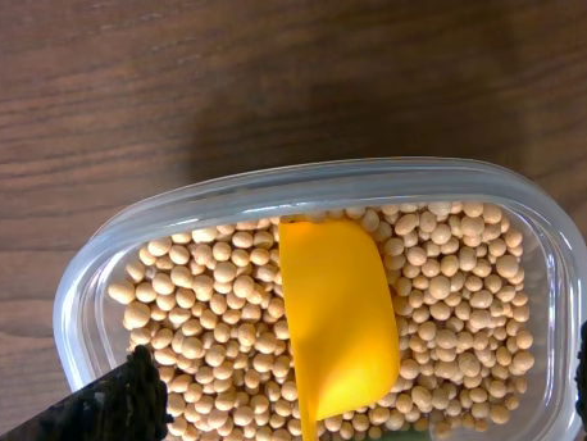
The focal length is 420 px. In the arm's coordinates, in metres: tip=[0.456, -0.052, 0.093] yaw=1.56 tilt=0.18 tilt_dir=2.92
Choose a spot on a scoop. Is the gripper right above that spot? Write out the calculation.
Scoop: at (336, 287)
Going straight down, the gripper lands at: (352, 311)
Offset right in the image: about -0.005 m
Offset up in the image: about 0.007 m
Image right, in the arm's axes = (cos(yaw), sin(yaw)) = (cos(1.56), sin(1.56)) = (0.011, 1.000)
Image up, in the arm's axes = (-sin(yaw), cos(yaw)) = (-1.000, 0.011)
Move = offset right * image right + offset up * image up = -0.005 * (0.011, 1.000) + 0.007 * (-1.000, 0.011) = (-0.007, -0.005) m
New position = tip + move = (0.456, -0.052) + (-0.007, -0.005) = (0.449, -0.057) m
Length of the move = sqrt((-0.007)^2 + (-0.005)^2) = 0.009 m
Lined up (within 0.02 m)? 0.009 < 0.02, so yes
